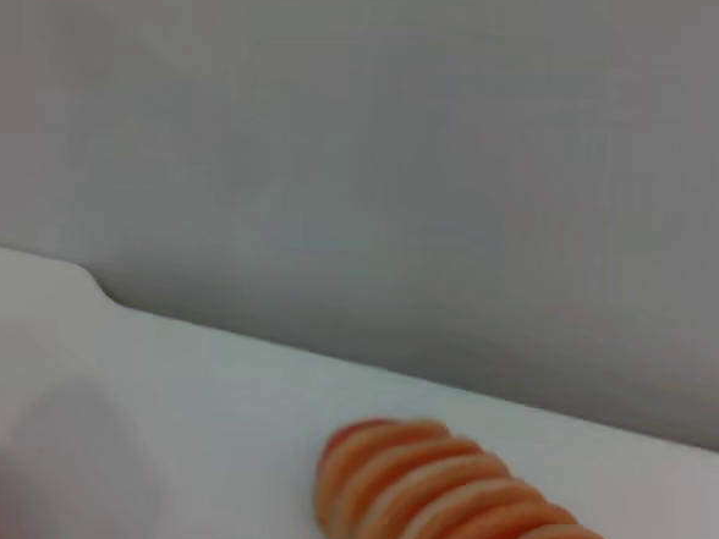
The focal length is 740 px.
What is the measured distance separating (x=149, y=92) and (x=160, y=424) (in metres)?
0.144

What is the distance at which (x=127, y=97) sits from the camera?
32.9 centimetres

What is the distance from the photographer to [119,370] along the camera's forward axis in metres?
0.351

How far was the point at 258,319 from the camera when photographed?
38.9 cm

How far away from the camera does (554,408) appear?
13.63 inches

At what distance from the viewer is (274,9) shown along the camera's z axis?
0.906 feet

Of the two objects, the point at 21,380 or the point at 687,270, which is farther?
the point at 21,380

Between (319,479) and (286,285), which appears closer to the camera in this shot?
(319,479)

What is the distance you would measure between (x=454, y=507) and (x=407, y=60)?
15.5cm

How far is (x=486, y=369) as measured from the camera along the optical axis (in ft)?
1.141

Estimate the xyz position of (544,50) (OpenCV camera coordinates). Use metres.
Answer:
(0.062, -0.073, 0.248)

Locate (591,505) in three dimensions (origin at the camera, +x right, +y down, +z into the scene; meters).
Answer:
(0.087, 0.089, 0.280)

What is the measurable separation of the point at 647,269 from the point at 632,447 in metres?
0.074

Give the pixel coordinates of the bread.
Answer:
[459, 504]

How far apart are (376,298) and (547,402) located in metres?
0.093

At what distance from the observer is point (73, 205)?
0.389 meters

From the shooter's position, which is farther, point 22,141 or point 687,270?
point 22,141

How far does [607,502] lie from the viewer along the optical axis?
0.281 m
